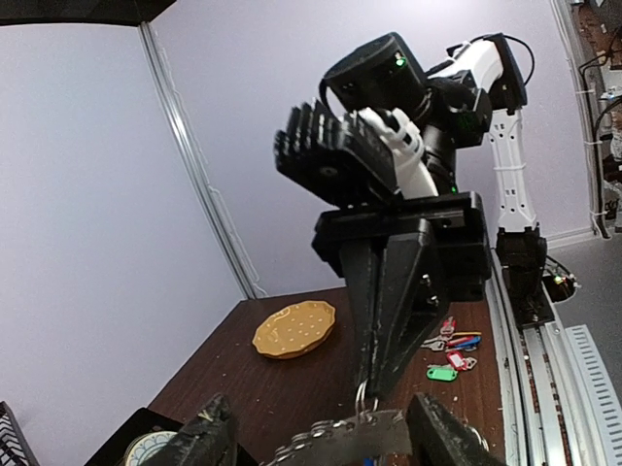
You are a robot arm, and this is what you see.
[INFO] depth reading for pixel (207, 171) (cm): 91
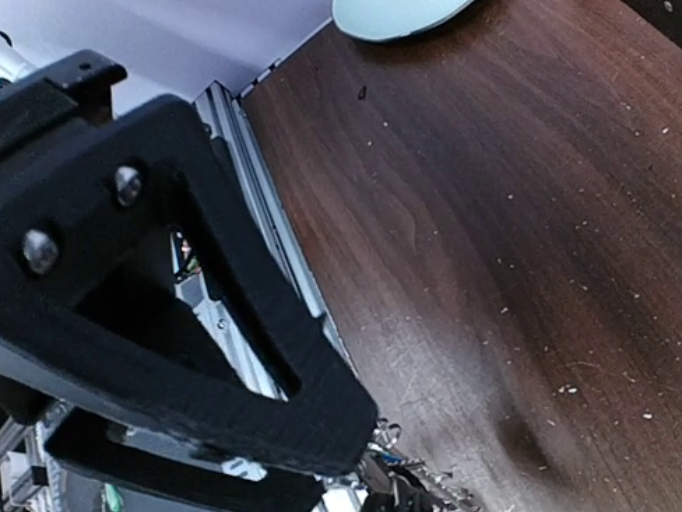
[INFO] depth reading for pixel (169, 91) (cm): 59
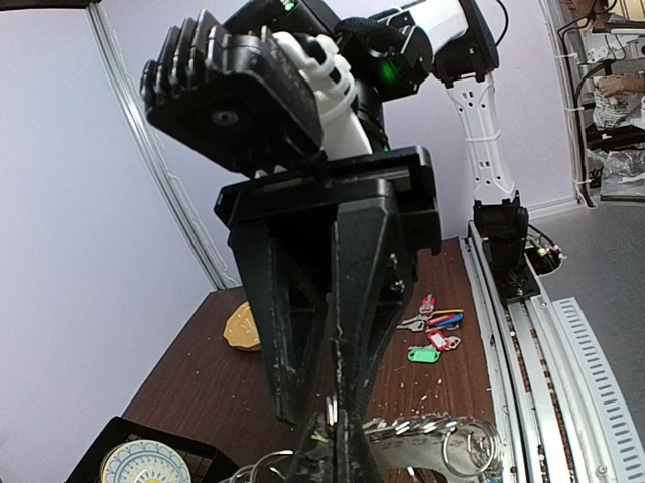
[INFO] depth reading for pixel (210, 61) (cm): 7
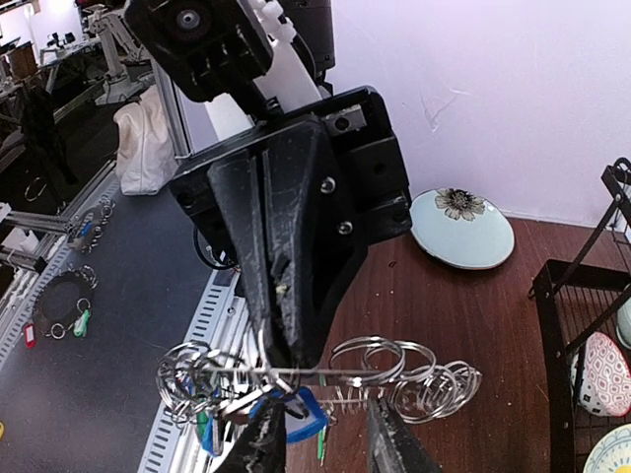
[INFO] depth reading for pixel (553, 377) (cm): 33
